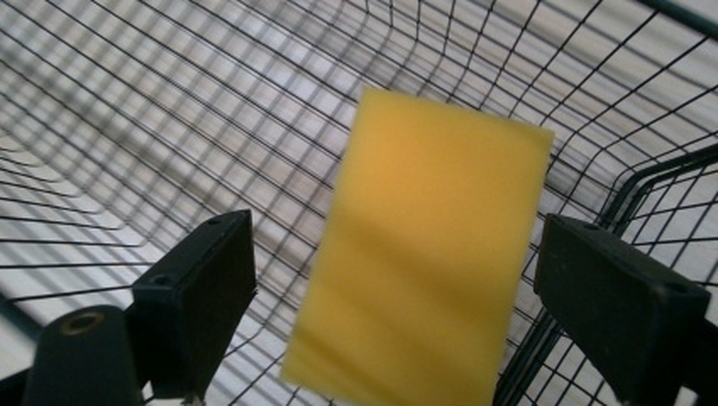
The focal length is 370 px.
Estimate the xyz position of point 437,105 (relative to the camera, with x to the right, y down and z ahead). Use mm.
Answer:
(28, -34, 130)

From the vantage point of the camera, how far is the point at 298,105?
168 millimetres

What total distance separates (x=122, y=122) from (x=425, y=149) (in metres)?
0.14

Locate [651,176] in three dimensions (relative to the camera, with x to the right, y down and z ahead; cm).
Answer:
(12.0, -1.1, 15.0)

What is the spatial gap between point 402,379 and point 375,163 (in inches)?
2.84

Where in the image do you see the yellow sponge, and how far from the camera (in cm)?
(424,261), 12.3 cm

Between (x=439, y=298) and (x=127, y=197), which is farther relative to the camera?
(x=127, y=197)

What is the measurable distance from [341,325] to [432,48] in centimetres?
12.4

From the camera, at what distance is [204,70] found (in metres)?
0.17

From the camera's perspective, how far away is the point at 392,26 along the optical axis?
0.17 m

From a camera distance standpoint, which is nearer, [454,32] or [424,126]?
[424,126]

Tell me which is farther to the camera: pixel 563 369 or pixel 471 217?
pixel 563 369

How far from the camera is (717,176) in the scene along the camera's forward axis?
150 mm

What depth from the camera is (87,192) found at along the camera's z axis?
17.1 cm

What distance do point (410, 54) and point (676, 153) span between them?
11.9 centimetres

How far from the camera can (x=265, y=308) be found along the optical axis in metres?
0.16

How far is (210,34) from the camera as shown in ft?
0.58

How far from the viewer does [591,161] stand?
154 mm
